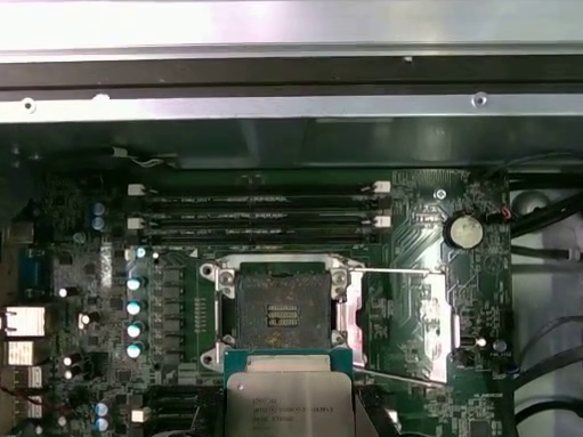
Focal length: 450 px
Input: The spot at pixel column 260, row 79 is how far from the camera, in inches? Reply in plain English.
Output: In camera coordinates, the spot at pixel column 260, row 79 has a depth of 5.4 inches.
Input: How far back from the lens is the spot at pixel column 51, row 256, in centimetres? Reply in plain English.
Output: Seen from the camera, the spot at pixel column 51, row 256 lies at a depth of 27.8 centimetres.
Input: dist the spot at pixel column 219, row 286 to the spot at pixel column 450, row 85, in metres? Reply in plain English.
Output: The straight-line distance between the spot at pixel column 219, row 286 and the spot at pixel column 450, row 85 is 0.185 metres.
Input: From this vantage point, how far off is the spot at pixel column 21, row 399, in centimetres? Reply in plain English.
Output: The spot at pixel column 21, row 399 sits 25.8 centimetres from the camera.
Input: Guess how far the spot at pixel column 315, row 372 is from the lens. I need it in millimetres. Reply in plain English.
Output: Relative to the camera, the spot at pixel column 315, row 372 sits at a depth of 152 millimetres.
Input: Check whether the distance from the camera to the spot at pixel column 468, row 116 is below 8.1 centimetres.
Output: nope
